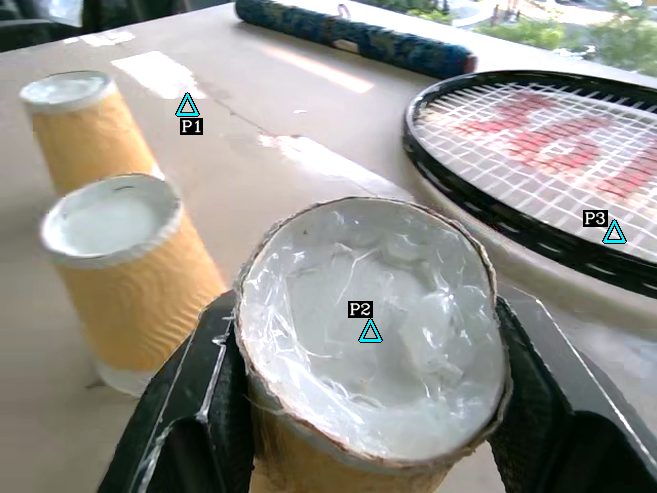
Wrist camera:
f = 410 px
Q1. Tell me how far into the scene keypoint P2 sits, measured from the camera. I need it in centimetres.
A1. Roughly 7.5 cm

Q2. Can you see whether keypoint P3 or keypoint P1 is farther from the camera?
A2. Keypoint P1

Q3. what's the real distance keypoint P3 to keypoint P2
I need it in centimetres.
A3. Roughly 25.3 cm

